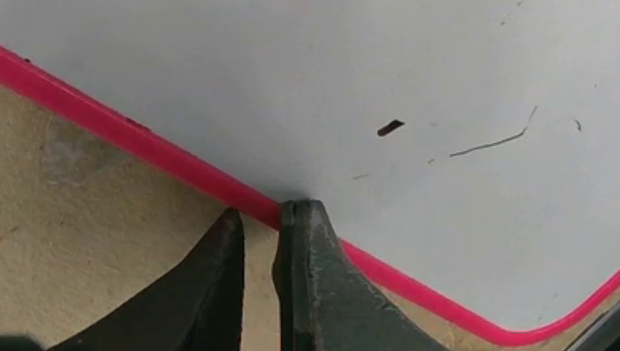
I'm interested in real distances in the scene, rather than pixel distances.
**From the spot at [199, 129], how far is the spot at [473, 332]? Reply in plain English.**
I'd say 11.8cm.

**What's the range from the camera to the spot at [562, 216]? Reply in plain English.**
It's about 18.5cm away.

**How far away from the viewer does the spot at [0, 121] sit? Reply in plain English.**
It's 12.0cm away.

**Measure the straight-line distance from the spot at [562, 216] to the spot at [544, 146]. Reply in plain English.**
Straight line: 2.8cm.

